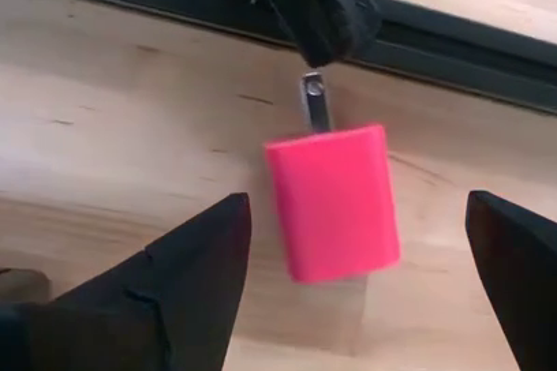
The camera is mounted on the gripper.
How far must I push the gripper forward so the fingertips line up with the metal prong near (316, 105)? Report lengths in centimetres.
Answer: 3.8 cm.
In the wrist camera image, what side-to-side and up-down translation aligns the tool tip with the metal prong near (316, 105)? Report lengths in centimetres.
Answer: 1.4 cm to the left, 1.5 cm up.
